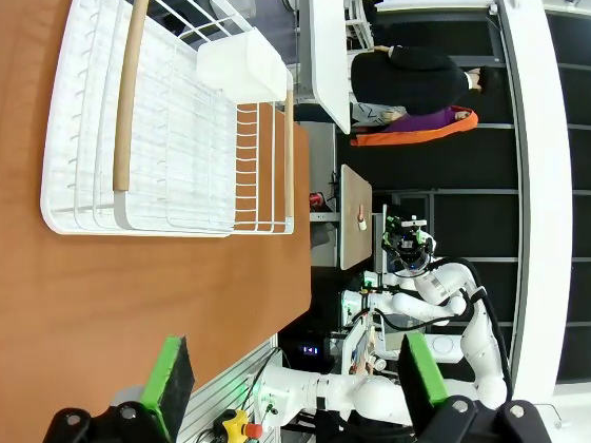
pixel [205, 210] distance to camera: 0.65 meters
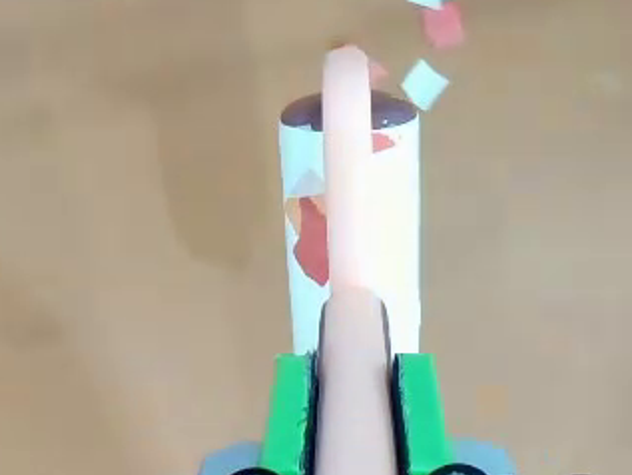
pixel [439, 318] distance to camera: 0.39 meters
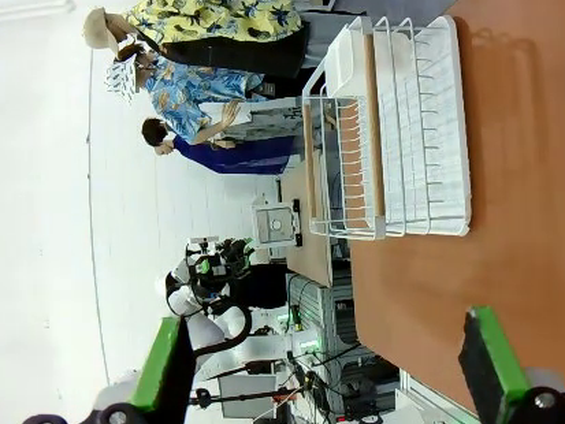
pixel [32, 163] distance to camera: 3.25 meters
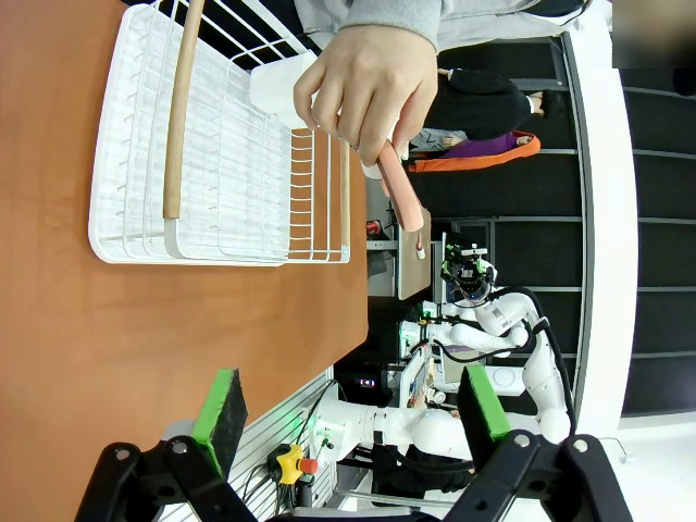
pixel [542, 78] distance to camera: 3.96 meters
